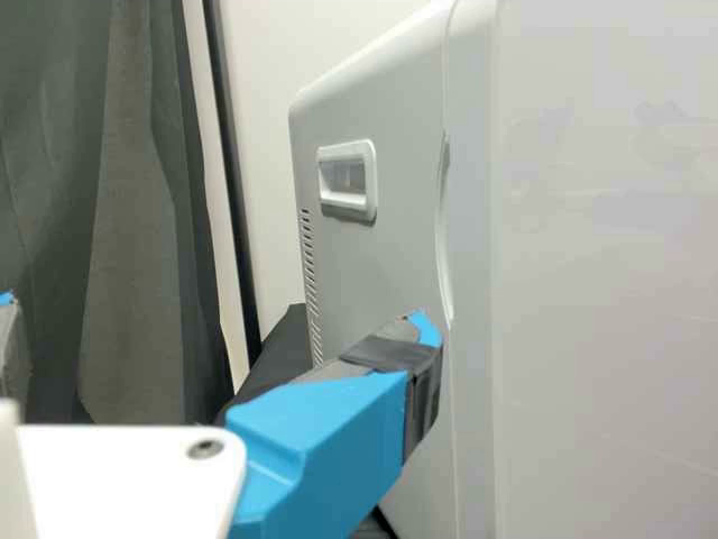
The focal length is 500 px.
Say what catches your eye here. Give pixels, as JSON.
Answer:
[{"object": "white box", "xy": [560, 282]}]

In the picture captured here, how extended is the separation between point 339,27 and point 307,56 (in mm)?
90

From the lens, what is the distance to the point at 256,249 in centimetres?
118.6

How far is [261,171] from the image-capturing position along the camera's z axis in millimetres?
1135

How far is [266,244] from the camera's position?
1163 millimetres

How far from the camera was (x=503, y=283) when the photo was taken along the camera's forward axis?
0.779 feet

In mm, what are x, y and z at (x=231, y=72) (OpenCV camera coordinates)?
(-282, -450, 1145)

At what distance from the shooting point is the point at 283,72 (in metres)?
1.055

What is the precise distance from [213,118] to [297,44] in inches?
10.37

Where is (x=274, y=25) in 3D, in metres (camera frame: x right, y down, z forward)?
(-0.171, -0.511, 1.053)

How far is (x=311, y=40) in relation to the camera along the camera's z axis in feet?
3.282

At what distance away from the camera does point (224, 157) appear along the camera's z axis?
115.3cm

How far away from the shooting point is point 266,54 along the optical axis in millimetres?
1076
